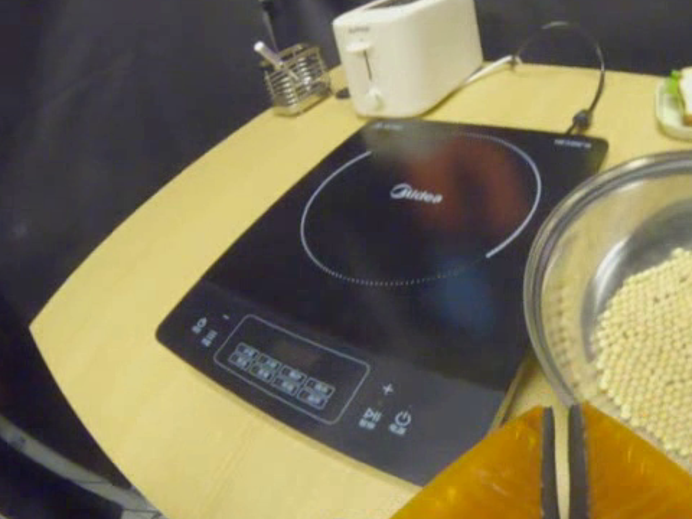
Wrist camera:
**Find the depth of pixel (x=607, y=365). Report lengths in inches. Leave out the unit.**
9.6

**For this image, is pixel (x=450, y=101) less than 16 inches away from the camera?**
No

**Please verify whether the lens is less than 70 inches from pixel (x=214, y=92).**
Yes

